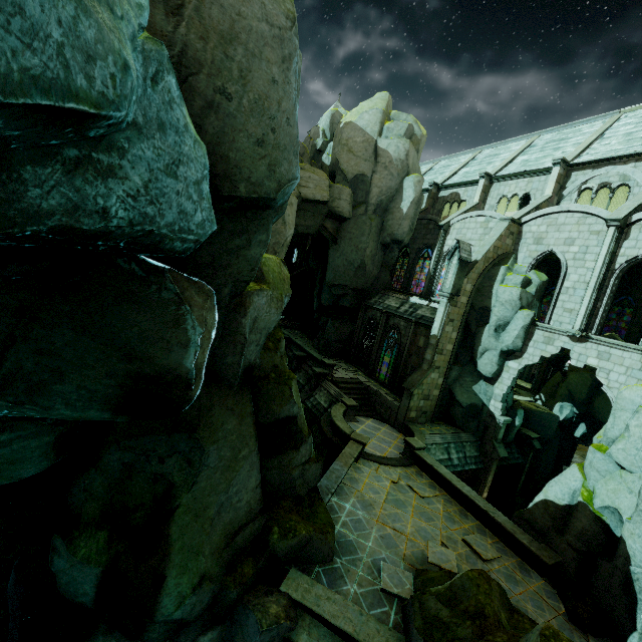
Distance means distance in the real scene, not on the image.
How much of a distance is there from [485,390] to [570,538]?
34.7ft

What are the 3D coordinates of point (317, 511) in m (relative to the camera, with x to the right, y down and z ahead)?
(-0.12, 6.74, 11.38)

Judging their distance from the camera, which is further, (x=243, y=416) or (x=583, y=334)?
(x=583, y=334)

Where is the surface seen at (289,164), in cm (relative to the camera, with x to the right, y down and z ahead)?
(-67, -335, 685)

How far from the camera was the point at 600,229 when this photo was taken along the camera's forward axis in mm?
18000

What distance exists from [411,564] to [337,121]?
4035cm

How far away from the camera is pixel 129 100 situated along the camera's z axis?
8.27ft

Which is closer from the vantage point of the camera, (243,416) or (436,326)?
(243,416)

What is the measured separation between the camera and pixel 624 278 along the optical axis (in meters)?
29.2

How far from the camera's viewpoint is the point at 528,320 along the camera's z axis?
64.8 feet

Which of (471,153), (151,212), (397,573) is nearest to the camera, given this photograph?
(151,212)

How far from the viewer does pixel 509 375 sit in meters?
21.0

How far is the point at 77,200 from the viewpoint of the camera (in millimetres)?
2877

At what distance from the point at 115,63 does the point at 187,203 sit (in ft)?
6.78

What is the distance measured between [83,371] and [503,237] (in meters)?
23.7

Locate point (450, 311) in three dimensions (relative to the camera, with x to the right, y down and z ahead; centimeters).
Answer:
(846, -62, 2091)

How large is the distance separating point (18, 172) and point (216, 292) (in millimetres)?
5119

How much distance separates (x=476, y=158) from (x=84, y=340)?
38.9 meters

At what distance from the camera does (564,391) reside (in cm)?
2920

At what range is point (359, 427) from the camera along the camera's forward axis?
68.4ft

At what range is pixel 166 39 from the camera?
4469 mm

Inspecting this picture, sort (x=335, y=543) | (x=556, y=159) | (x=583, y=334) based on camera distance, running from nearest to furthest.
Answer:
(x=335, y=543)
(x=583, y=334)
(x=556, y=159)

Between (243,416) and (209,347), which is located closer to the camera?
(209,347)
